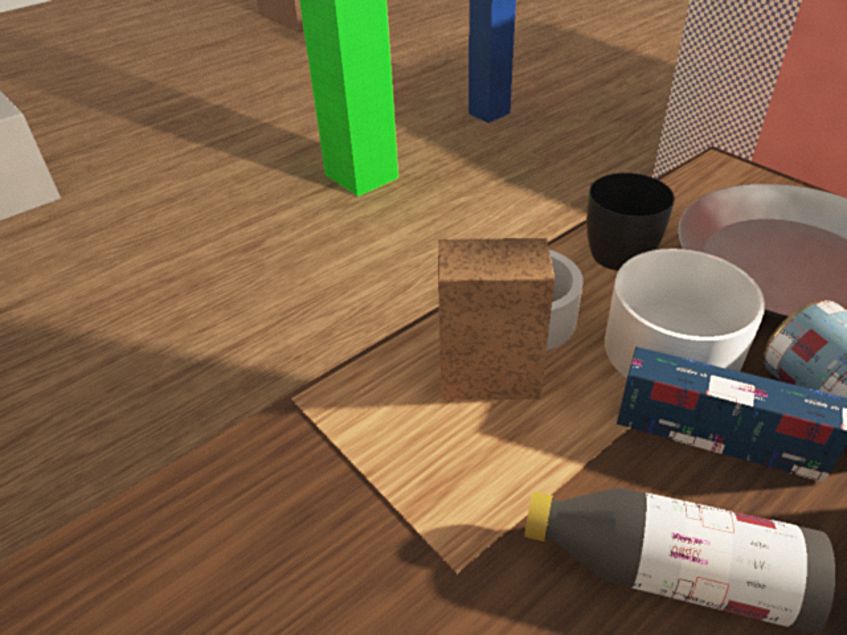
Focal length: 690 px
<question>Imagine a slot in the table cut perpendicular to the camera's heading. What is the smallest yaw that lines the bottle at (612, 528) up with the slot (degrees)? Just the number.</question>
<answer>17</answer>
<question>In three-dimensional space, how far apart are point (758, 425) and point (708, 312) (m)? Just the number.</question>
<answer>0.161</answer>
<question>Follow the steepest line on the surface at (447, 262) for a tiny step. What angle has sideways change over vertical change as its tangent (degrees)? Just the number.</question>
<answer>90</answer>
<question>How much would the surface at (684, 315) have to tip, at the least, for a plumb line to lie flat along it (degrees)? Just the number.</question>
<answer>89</answer>
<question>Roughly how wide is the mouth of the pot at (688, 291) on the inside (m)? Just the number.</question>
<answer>0.110</answer>
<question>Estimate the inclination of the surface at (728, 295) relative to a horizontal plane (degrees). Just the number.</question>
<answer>90</answer>
